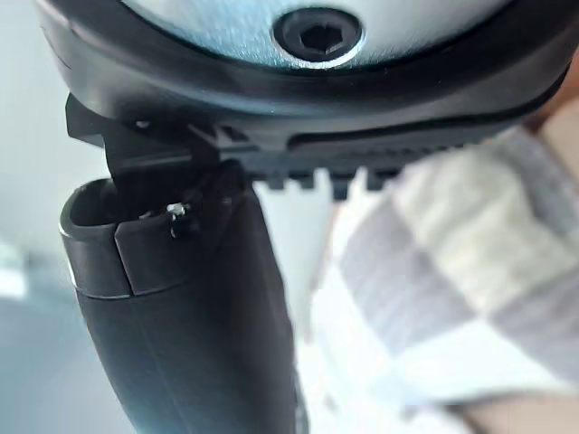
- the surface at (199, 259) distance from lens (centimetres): 6
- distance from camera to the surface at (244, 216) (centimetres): 6
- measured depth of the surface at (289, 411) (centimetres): 8
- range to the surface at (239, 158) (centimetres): 7
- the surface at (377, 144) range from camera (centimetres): 6
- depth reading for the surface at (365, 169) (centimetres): 8
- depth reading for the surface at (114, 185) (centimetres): 6
